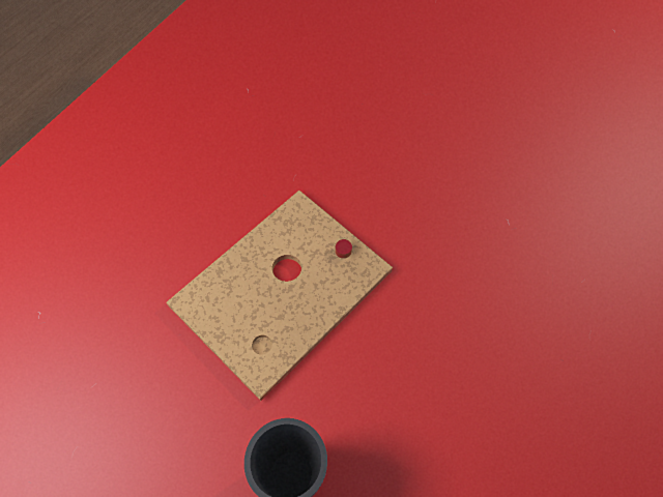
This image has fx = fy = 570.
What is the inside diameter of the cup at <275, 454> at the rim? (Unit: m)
0.04
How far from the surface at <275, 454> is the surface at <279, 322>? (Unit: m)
0.10
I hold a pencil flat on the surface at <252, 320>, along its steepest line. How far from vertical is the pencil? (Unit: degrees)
90
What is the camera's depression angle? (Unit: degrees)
62
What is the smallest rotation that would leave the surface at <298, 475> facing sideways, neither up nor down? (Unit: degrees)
90
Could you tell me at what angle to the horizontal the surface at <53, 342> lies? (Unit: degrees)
0
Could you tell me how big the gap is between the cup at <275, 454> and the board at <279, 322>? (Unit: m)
0.04
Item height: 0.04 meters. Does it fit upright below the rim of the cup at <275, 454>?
Yes.
